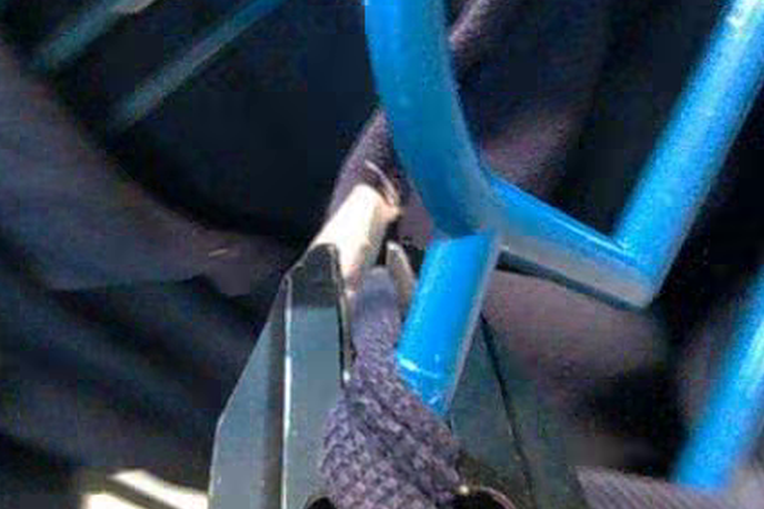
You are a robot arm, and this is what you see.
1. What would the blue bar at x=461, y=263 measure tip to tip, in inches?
0.6 inches
